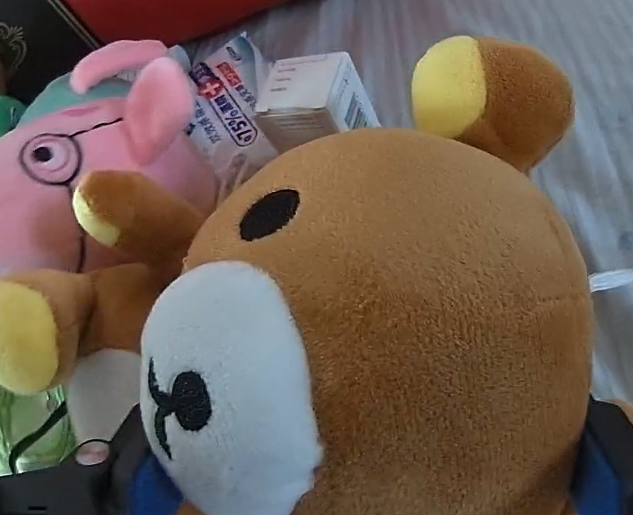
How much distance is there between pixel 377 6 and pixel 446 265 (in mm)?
239

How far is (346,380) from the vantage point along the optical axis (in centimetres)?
7.3

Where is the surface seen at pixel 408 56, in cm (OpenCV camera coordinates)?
(4.6, -10.5, 23.1)

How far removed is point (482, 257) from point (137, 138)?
129 mm

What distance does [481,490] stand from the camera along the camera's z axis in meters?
0.071

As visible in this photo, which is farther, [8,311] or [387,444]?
[8,311]

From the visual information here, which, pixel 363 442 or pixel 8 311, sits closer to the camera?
pixel 363 442

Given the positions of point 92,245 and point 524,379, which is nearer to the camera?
point 524,379

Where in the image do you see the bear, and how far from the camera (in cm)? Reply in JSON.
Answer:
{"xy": [388, 331], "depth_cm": 7.3}

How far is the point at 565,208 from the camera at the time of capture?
0.543ft

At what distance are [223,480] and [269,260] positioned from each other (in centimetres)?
3.9

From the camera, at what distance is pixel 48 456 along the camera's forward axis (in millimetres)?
213

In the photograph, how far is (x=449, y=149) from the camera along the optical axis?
8.6 cm

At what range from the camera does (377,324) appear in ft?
0.241

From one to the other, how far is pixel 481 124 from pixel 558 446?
0.229 feet

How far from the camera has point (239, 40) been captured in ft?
0.884

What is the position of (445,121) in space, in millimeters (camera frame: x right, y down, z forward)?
(30, -31, 105)

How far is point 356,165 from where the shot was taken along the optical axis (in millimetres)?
86
